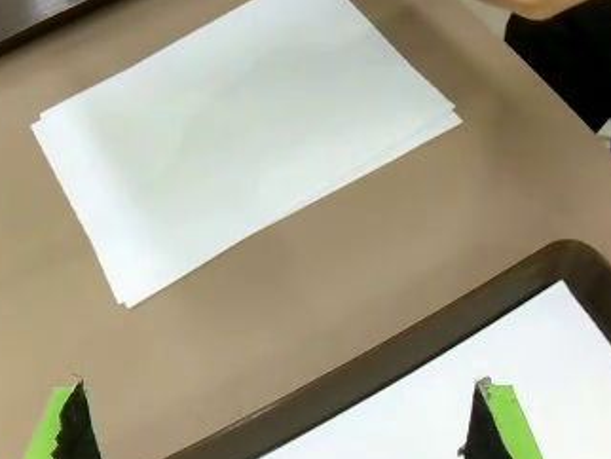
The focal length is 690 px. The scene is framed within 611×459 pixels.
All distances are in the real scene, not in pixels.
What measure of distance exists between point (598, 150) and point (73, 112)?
0.439 meters

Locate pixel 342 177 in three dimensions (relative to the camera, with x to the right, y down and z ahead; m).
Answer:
(0.028, -0.039, 0.507)

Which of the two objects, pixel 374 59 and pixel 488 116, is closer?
pixel 488 116

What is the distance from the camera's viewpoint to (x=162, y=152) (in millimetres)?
533

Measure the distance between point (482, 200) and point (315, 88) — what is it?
0.545 feet

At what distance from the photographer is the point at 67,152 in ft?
1.777

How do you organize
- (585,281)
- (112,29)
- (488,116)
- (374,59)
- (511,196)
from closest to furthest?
(585,281)
(511,196)
(488,116)
(374,59)
(112,29)

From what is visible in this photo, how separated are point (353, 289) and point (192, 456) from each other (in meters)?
0.156

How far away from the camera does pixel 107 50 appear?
59.6cm

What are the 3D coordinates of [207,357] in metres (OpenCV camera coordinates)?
(-0.065, 0.086, 0.448)

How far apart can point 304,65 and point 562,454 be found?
1.200 ft

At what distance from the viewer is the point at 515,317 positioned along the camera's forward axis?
0.435m

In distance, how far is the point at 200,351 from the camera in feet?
1.477

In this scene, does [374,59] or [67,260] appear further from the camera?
[374,59]

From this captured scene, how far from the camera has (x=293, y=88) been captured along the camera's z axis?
552mm

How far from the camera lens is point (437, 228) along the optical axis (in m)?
0.479

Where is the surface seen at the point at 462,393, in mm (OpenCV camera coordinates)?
(99, 104, 415)

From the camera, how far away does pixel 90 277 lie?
484mm

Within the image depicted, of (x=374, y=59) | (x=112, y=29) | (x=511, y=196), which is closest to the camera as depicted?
(x=511, y=196)

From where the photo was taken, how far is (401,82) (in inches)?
21.52

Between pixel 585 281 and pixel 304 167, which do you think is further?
pixel 304 167

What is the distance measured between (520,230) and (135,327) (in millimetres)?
280

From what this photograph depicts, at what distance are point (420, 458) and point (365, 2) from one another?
39.9cm
